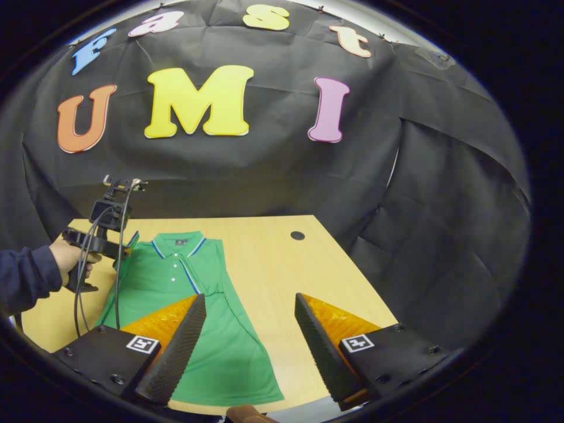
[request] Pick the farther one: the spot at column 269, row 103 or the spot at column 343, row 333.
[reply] The spot at column 269, row 103 is more distant.
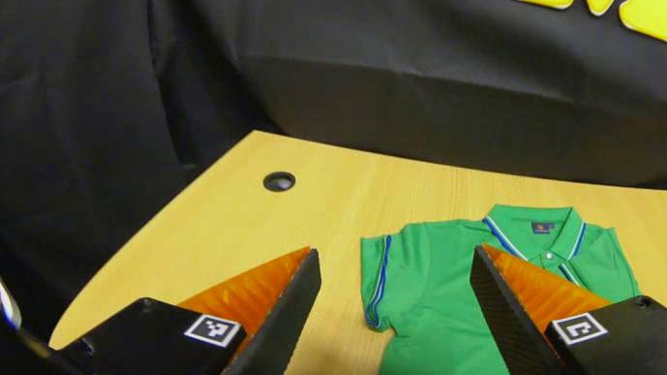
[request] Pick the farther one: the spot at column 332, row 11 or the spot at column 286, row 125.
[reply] The spot at column 286, row 125 is more distant.
